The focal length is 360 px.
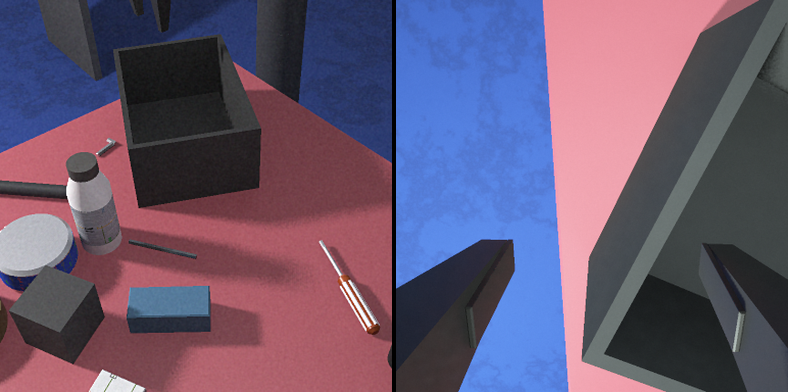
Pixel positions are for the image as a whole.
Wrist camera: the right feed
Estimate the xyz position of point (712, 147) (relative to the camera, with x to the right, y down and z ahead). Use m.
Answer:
(0.040, -0.016, 0.116)

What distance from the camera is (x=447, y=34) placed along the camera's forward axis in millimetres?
911

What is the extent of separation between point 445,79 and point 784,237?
93.4cm

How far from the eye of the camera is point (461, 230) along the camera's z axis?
3.483ft

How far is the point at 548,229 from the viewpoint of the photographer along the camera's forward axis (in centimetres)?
105.4

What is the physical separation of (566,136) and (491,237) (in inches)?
36.07

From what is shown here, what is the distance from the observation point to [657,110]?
200 mm

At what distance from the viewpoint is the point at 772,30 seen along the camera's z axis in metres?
0.105

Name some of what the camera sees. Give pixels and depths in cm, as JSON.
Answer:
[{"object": "bin", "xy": [756, 194], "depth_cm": 21.0}]

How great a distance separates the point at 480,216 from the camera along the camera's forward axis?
104.7cm

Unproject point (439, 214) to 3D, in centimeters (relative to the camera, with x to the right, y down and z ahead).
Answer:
(-43.1, 5.3, 104.9)

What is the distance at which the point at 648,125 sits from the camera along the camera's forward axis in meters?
0.203

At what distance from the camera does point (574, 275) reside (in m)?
0.231

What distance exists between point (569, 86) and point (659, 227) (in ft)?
0.355

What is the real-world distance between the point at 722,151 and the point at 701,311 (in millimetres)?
95
